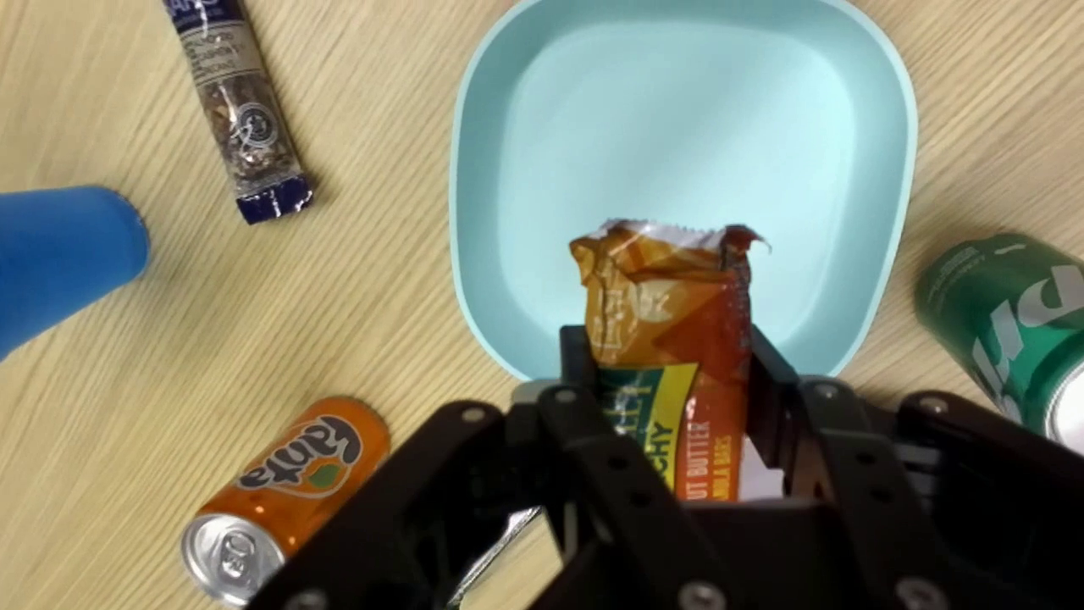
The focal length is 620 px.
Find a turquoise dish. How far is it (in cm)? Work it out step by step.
Pixel: (677, 119)
Edge pixels: (449, 189), (909, 189)
Span in pixels = 909 − 449 = 460 px
True span ≈ 19.2 cm
Distance = focal length × true span ÷ span in pixels = 620 × 19.2 ÷ 460 = 25.9 cm
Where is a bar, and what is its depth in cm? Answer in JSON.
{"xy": [666, 289], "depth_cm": 14.1}
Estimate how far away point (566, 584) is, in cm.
8.4
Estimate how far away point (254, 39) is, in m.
0.307
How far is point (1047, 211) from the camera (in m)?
0.263
